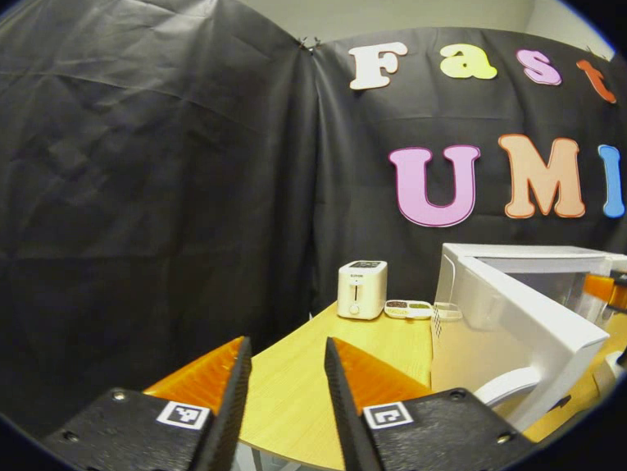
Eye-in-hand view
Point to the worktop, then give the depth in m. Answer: column 296, row 385, 0.350 m
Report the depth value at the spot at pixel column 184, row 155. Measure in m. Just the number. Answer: 0.491
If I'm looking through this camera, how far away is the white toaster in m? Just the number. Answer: 0.702
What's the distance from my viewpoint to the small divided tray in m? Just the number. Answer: 0.745
